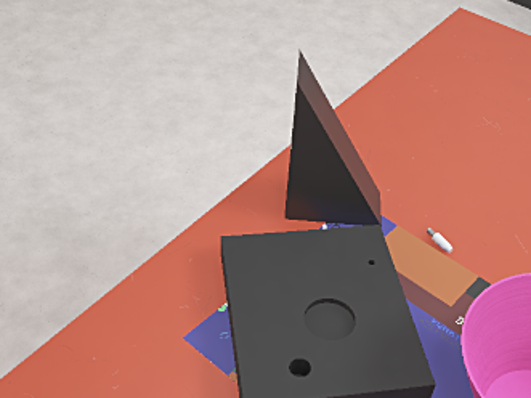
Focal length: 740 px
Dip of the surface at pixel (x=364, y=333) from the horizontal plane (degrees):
0
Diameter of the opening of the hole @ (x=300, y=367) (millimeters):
18
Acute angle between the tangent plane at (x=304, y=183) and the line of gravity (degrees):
0
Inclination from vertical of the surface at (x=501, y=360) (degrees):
24
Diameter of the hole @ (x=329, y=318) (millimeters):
44
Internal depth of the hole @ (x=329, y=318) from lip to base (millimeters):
6
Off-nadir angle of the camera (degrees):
46
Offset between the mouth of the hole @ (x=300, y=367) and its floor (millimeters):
23
